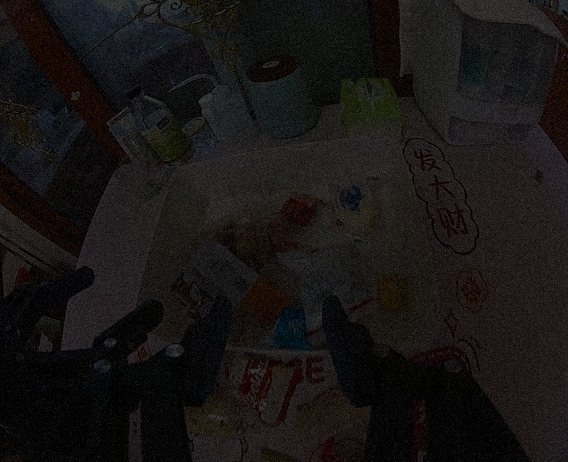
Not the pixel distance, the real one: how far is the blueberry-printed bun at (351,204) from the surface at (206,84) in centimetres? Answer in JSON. {"estimate_cm": 39.7}
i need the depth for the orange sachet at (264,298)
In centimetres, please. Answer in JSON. {"estimate_cm": 27.7}
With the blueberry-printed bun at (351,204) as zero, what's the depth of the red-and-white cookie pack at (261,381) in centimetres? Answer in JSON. {"estimate_cm": -5.6}
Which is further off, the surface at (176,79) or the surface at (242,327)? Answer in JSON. {"estimate": "surface at (176,79)"}
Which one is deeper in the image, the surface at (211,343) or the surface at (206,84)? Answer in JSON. {"estimate": "surface at (206,84)"}
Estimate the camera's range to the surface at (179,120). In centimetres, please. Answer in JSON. {"estimate_cm": 50.6}
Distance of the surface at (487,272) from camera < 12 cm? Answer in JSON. {"estimate": false}
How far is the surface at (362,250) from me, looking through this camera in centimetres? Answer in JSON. {"estimate_cm": 31.1}
